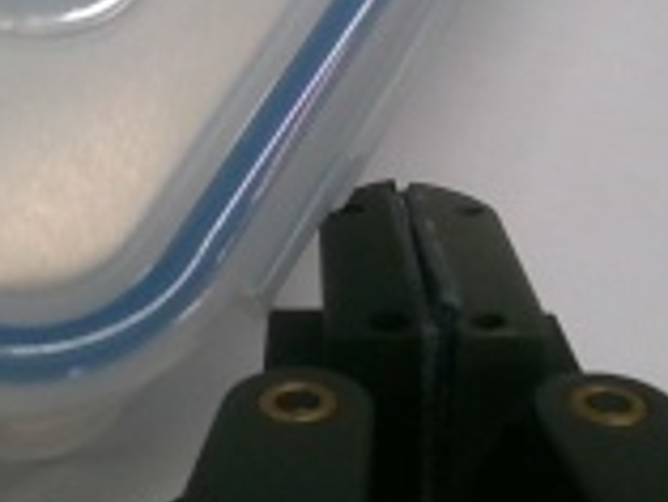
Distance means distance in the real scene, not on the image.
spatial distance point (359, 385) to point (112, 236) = 0.08 m.
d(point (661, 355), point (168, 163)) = 0.09 m.
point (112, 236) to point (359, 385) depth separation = 0.06 m.
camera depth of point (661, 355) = 0.17 m.
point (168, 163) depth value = 0.15 m.
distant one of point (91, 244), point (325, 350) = Point (91, 244).
